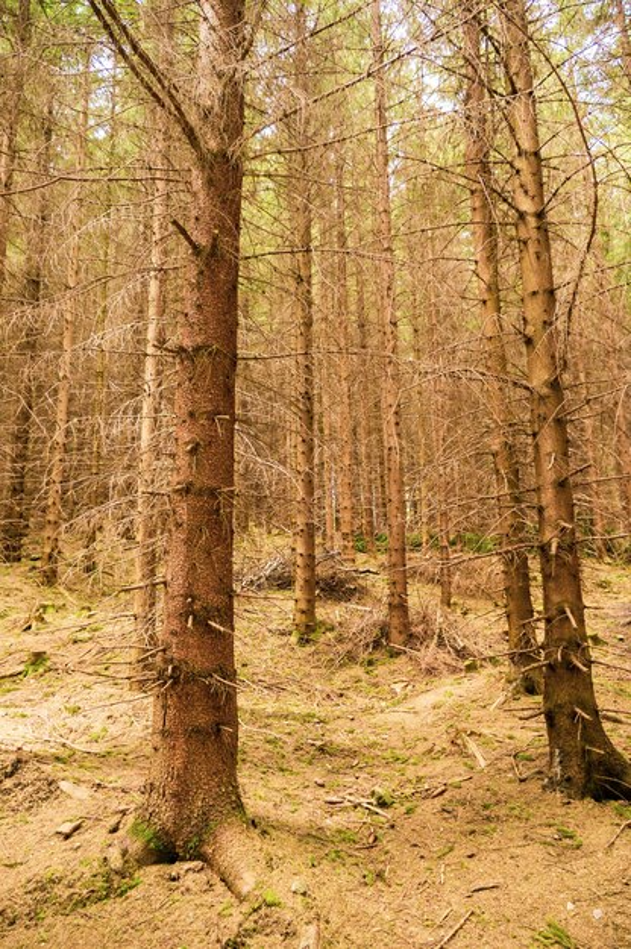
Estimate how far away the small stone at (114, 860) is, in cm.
307.2
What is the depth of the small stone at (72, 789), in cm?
396.8
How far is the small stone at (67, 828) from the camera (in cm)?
345.7
